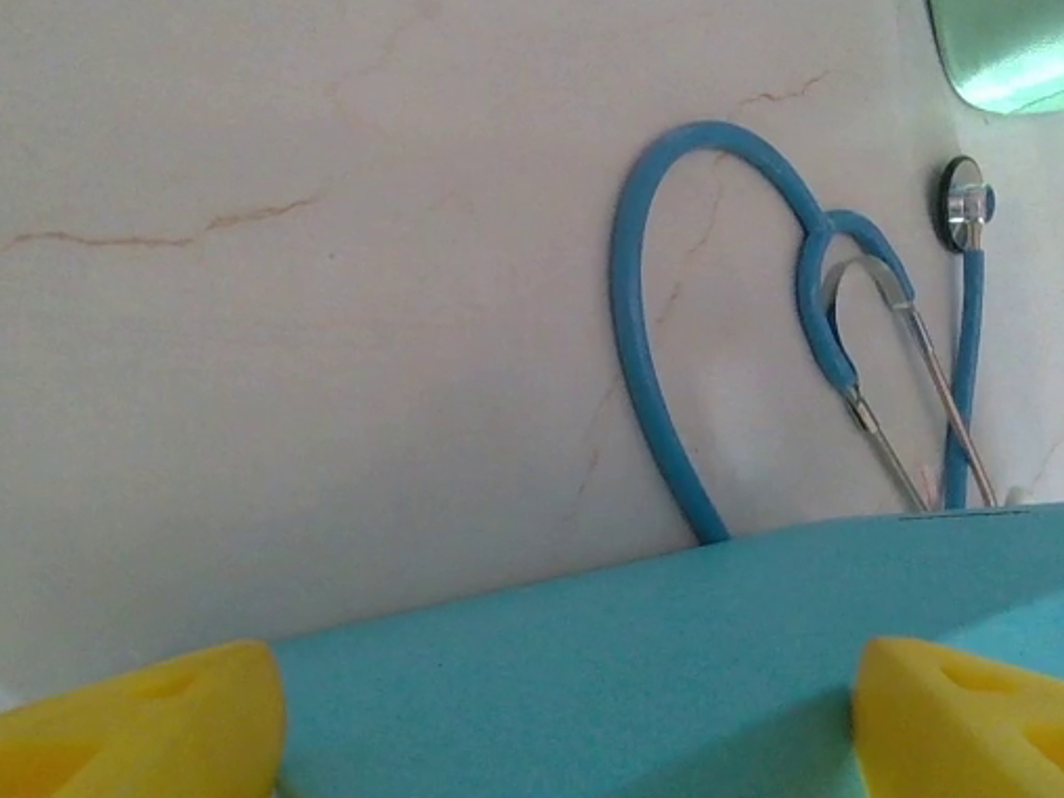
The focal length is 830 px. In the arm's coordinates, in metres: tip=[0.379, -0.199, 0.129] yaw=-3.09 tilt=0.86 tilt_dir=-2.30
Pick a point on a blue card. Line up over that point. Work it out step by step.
Blue card: pixel (593, 673)
Where the gripper would land: (565, 684)
Offset right in the picture ≈ 0.017 m
Offset up in the picture ≈ -0.004 m
Picture right, in the arm's axes = (cos(yaw), sin(yaw)) = (cos(-3.09), sin(-3.09)) = (-0.999, -0.052)
Picture up, in the arm's axes = (-sin(yaw), cos(yaw)) = (0.052, -0.999)
Move = offset right × picture right + offset up × picture up = 0.017 × (-0.999, -0.052) + (-0.004) × (0.052, -0.999) = (-0.017, 0.003) m
Goal = tip + move = (0.379, -0.199) + (-0.017, 0.003) = (0.362, -0.196) m
Length of the move = √((-0.017)² + 0.003²) = 0.017 m
Lined up already (within 0.02 m)? 0.017 < 0.02, so yes
